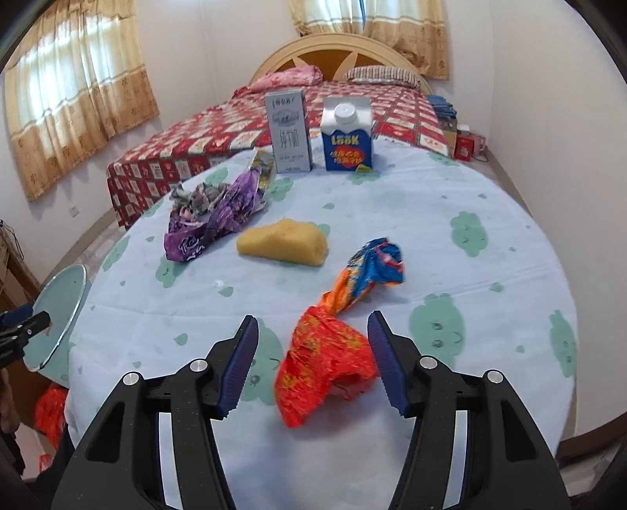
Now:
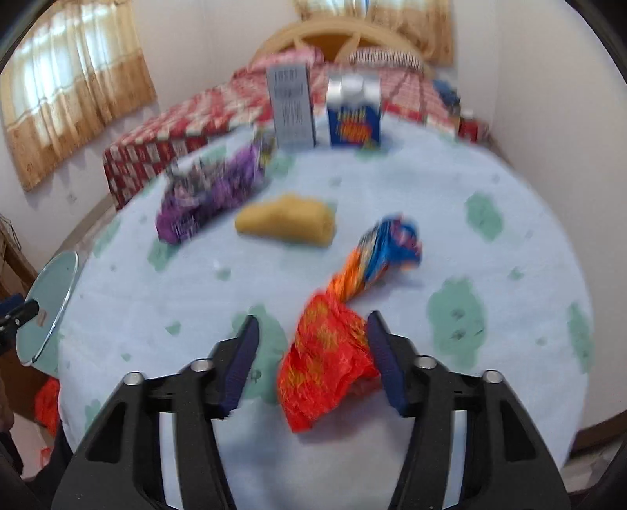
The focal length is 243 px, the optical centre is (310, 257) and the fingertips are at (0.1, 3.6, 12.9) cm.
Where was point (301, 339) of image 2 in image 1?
[295, 347]
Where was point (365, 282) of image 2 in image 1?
[353, 297]
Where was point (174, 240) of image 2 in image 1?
[181, 259]
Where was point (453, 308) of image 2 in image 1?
[434, 319]
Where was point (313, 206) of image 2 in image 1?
[307, 229]
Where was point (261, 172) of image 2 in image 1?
[261, 196]
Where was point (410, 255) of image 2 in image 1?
[394, 273]
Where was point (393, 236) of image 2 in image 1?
[380, 254]
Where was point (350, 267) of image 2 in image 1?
[339, 283]
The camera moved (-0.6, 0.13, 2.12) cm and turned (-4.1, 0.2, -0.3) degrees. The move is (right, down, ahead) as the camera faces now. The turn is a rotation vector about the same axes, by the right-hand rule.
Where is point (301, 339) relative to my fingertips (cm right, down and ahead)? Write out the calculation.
Match in image 1: (295, 347)
Lens distortion: too large to triangulate
Estimated depth ≈ 12.0 cm
Right of the camera ≈ -0.4 cm
Down from the camera ≈ 4.2 cm
Offset = (right, down, depth) - fingertips = (-0.4, 4.2, 12.0) - (0.1, 3.6, 12.9) = (-0.5, 0.6, -0.9) cm
Between the fingers? yes
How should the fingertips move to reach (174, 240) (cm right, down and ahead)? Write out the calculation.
Match in image 1: (181, 259)
Lens distortion: too large to triangulate
Estimated depth ≈ 21.5 cm
Right of the camera ≈ -13.6 cm
Down from the camera ≈ -1.7 cm
Offset = (right, down, depth) - fingertips = (-13.6, -1.7, 21.5) - (0.1, 3.6, 12.9) = (-13.7, -5.3, 8.6) cm
Between the fingers? no
